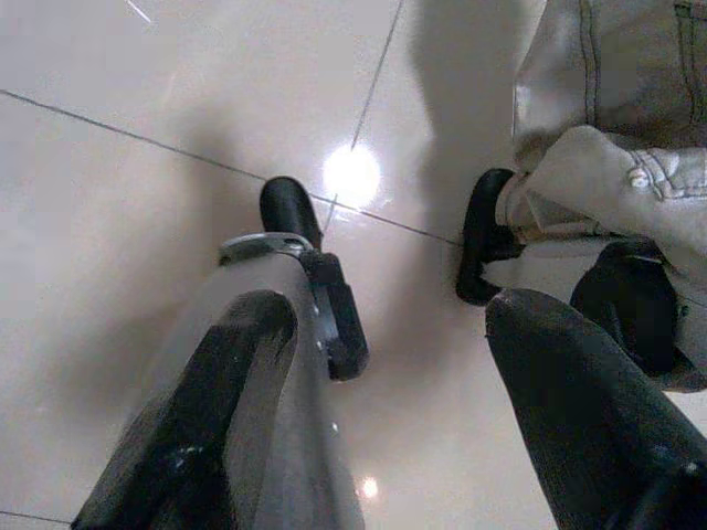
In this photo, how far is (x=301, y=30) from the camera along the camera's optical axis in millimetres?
554

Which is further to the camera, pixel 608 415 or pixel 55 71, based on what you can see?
pixel 55 71

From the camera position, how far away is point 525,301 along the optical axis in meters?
0.093

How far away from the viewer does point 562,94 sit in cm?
35.2

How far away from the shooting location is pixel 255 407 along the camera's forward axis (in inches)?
2.87

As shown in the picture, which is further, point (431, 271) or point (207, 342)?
point (431, 271)

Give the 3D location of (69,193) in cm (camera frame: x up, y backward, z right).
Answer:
(9.1, -57.5, -36.8)

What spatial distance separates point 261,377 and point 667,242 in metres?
0.258

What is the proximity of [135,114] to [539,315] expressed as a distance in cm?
60.2

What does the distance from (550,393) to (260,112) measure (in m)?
0.564

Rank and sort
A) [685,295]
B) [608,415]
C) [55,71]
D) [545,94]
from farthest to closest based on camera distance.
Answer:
[55,71] → [545,94] → [685,295] → [608,415]

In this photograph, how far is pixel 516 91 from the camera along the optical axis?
1.241 feet

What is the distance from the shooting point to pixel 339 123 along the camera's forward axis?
0.584 meters

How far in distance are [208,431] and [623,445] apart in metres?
0.055

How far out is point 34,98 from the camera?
553mm

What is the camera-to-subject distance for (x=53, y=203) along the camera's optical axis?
1.886 ft

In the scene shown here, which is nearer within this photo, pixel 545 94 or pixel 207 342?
pixel 207 342

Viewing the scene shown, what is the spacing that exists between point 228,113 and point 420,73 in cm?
25.2

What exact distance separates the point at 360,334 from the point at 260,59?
1.435 ft

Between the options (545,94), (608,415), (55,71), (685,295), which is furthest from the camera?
(55,71)

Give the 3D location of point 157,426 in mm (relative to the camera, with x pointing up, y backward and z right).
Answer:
(-22, -61, -27)

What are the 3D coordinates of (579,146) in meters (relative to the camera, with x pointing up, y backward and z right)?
(0.081, -0.304, 0.153)

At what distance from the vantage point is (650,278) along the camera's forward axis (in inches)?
10.52
